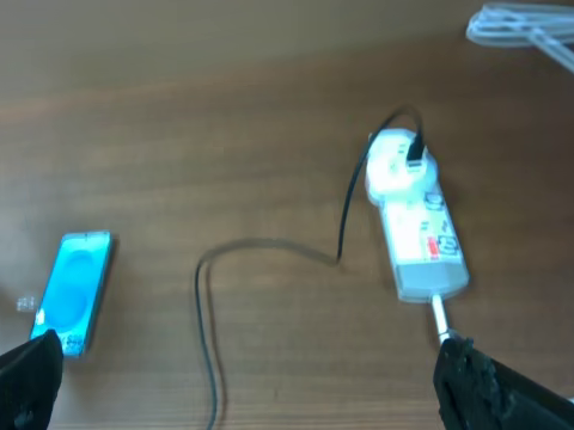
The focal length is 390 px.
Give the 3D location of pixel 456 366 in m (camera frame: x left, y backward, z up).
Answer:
(-0.037, -0.090, -0.034)

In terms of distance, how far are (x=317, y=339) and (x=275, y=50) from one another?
1.503ft

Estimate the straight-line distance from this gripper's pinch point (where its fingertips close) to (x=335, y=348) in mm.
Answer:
305

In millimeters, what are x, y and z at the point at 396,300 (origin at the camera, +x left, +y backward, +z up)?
(-109, -402, -86)

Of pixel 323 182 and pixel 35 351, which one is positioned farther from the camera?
pixel 323 182

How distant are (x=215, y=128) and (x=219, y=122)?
0.013 m

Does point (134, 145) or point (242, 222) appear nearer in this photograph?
point (242, 222)

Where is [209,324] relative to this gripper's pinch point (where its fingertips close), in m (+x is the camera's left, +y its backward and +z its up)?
(0.071, -0.304, -0.079)

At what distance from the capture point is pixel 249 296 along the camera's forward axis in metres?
0.413

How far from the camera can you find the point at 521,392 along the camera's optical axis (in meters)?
0.072

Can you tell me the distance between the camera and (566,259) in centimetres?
41.6

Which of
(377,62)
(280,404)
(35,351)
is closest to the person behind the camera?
(35,351)

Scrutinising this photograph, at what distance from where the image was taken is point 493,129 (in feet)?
1.703

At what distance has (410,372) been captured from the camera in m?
0.364

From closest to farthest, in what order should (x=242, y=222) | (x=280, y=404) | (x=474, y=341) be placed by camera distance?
1. (x=280, y=404)
2. (x=474, y=341)
3. (x=242, y=222)

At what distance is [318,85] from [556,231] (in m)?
0.356

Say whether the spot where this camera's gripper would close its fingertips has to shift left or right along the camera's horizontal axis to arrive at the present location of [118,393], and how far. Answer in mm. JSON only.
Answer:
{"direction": "left", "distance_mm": 155}

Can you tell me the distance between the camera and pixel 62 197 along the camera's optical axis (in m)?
0.505

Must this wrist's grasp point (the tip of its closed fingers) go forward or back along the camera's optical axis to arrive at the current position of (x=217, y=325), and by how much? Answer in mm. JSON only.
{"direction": "forward", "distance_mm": 303}

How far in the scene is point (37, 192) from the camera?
51.4cm

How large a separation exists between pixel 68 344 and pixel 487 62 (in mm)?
664

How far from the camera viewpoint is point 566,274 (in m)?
0.408

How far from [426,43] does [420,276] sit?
41.3 cm

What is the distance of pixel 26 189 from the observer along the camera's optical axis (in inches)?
20.47

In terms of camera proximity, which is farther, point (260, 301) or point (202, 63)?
point (202, 63)

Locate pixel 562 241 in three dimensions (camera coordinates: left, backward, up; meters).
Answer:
(-0.283, -0.428, -0.028)

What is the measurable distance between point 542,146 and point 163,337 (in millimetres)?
497
